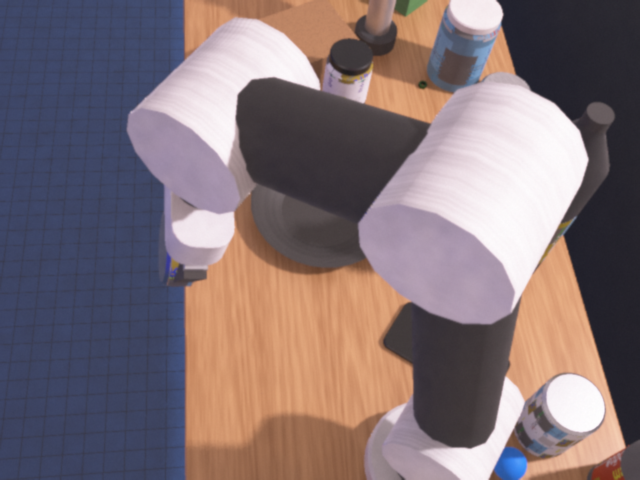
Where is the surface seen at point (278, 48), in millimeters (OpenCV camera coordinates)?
(-31, -144, 556)

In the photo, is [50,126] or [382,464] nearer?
[382,464]

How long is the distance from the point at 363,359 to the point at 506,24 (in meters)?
1.240

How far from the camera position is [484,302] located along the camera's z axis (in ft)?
1.451

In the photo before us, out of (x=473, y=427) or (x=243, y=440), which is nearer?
(x=473, y=427)

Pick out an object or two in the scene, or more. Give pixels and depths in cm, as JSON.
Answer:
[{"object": "jar", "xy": [463, 43], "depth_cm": 110.2}]

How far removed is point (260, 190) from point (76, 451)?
104.3cm

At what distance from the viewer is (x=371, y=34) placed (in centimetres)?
119.9

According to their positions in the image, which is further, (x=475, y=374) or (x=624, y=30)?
(x=624, y=30)

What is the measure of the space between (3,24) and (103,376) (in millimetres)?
1281

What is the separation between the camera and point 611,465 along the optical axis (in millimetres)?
844

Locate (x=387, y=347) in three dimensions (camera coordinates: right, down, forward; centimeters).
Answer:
(8.8, 14.0, 95.9)

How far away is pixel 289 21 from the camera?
1.113 m

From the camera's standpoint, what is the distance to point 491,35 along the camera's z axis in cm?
109.8

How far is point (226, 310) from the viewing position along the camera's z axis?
97.0 cm

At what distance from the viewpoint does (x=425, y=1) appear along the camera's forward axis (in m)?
1.296

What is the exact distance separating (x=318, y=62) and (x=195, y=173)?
0.577m

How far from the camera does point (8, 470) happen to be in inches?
67.89
